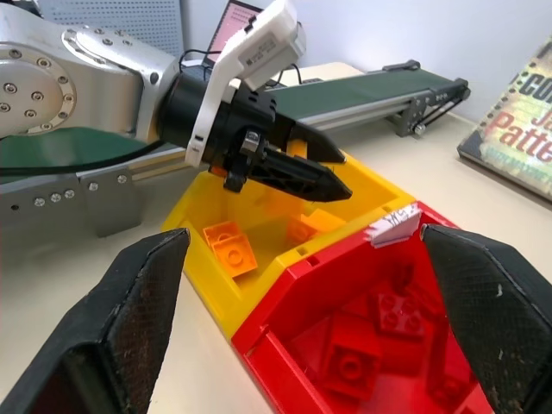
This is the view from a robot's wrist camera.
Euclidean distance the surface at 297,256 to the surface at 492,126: 41.9 cm
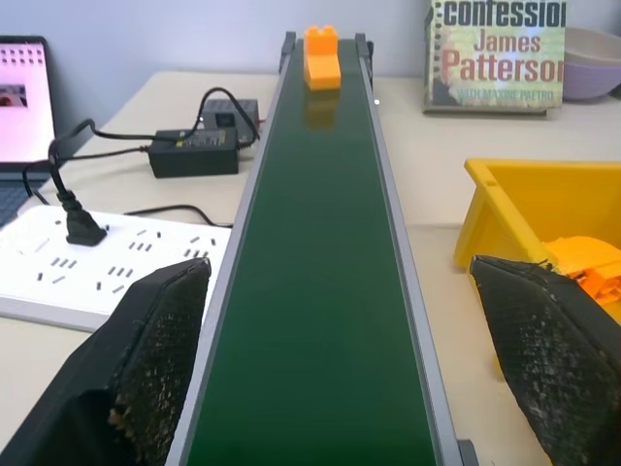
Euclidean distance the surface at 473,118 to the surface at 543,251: 38.0 cm
